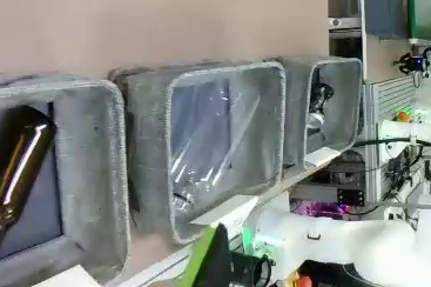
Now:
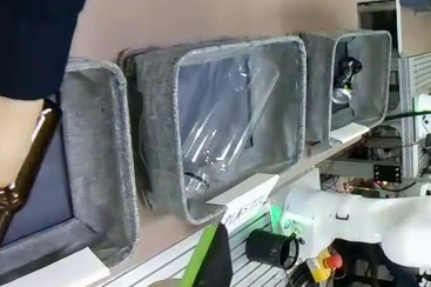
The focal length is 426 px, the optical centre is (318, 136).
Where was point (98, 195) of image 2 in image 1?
[88, 213]
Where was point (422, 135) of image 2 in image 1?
[385, 160]
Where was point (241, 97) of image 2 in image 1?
[222, 120]
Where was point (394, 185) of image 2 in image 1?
[356, 209]
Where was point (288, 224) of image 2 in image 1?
[259, 245]
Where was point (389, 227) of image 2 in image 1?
[360, 248]
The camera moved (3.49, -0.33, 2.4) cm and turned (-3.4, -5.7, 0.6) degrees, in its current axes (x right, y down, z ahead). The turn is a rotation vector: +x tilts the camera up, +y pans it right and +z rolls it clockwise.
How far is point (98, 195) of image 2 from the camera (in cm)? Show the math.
Match in image 1: (88, 213)
Lens distortion: too large to triangulate
Estimated depth: about 45.6 cm
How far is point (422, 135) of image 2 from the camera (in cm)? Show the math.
Match in image 1: (385, 160)
Lens distortion: small
Corrected for the turn = (385, 160) rotated by (3.4, 5.7, -0.6) degrees = (429, 134)
Disparity in x = 429 - 422 = 7 px, too small to triangulate
Estimated depth: about 202.5 cm
